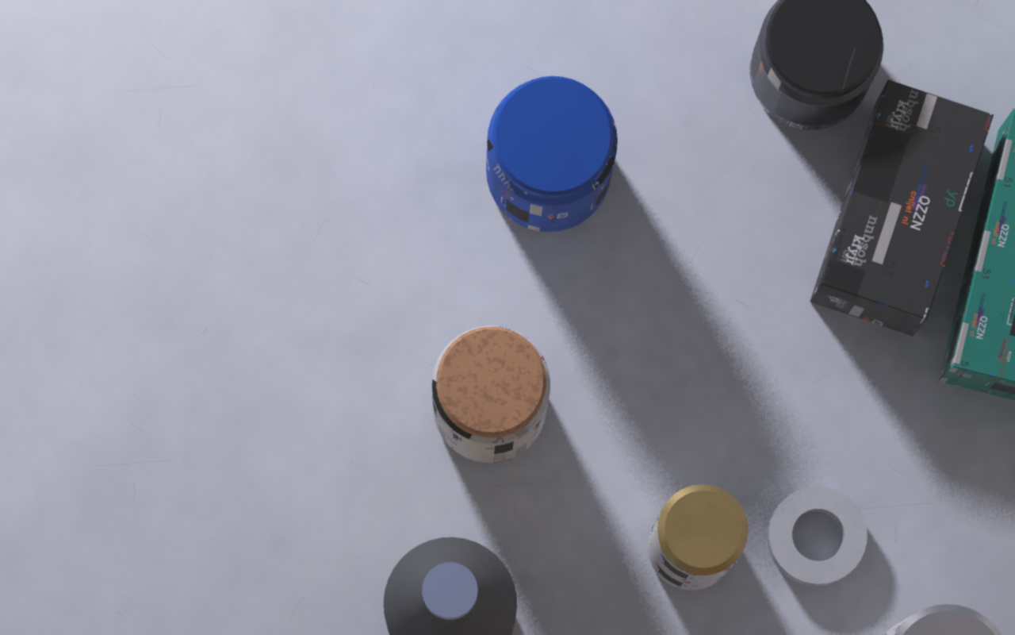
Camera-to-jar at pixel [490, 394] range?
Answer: 2.43m
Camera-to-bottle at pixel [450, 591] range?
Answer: 2.25m
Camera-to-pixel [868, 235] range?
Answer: 2.50m
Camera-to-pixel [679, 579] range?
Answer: 2.49m
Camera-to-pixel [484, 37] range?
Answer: 2.60m
